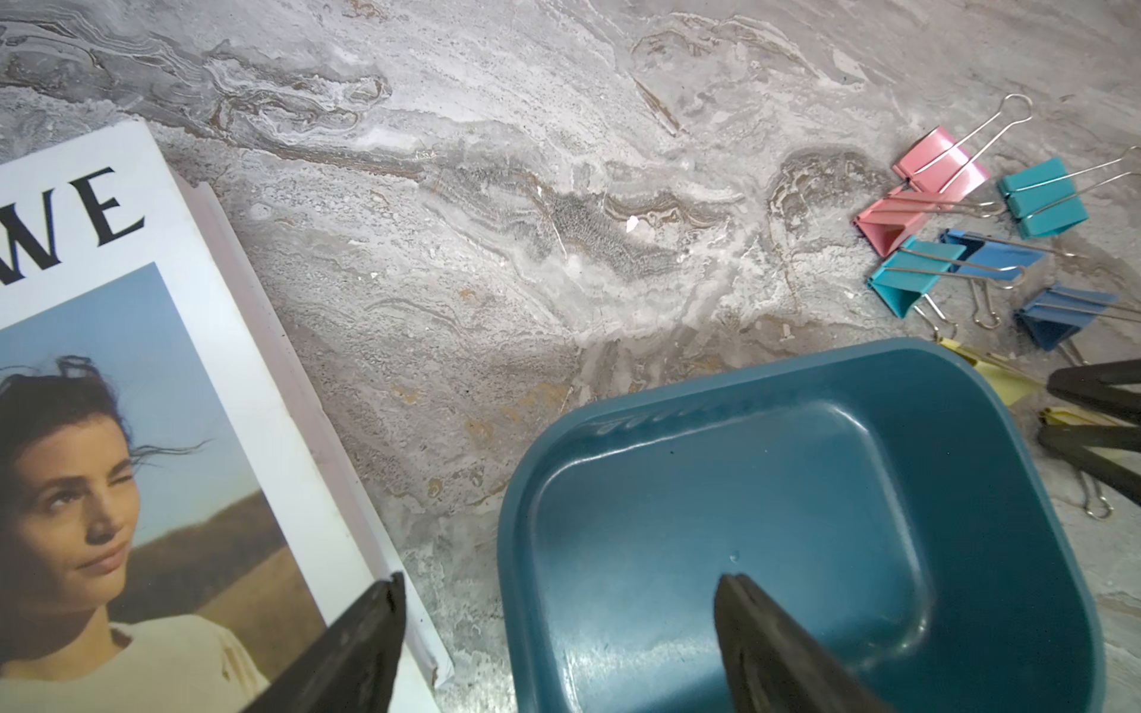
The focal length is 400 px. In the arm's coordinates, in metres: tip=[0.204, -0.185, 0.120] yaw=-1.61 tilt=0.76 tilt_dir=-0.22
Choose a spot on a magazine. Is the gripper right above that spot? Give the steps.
Magazine: at (93, 369)
Where the gripper would land: (527, 528)
Offset right in the picture ≈ -0.166 m
Offset up in the picture ≈ 0.060 m
Picture right, in the arm's axes = (cos(yaw), sin(yaw)) = (cos(-1.61), sin(-1.61)) = (-0.039, -0.999)
Picture up, in the arm's axes = (-sin(yaw), cos(yaw)) = (0.999, -0.039)
Move = offset right × picture right + offset up × picture up = -0.166 × (-0.039, -0.999) + 0.060 × (0.999, -0.039) = (0.066, 0.163) m
New position = tip + move = (0.204, -0.185) + (0.066, 0.163) = (0.270, -0.022) m
Distance to move = √(0.066² + 0.163²) = 0.176 m
Lined up (within 0.02 m)? 0.176 ≥ 0.02, so no
